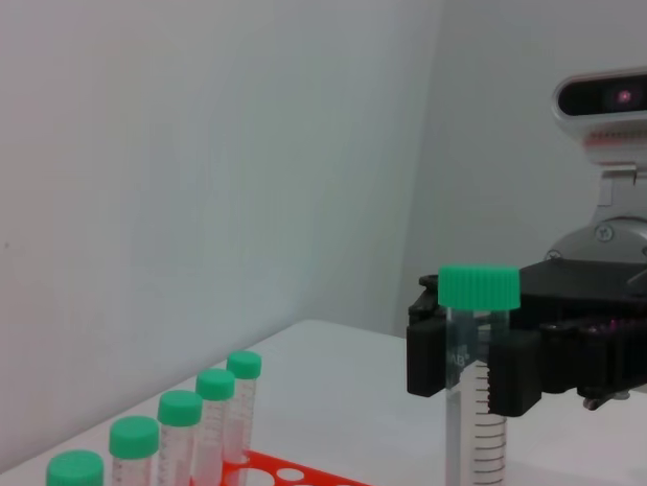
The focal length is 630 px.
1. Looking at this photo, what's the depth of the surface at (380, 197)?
1.02 meters
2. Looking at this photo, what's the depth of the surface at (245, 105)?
0.63 meters
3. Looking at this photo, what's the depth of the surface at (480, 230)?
1.10 meters
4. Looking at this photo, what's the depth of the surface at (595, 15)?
0.99 meters
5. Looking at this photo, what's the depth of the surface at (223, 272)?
0.65 meters
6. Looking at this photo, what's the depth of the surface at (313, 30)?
0.73 meters
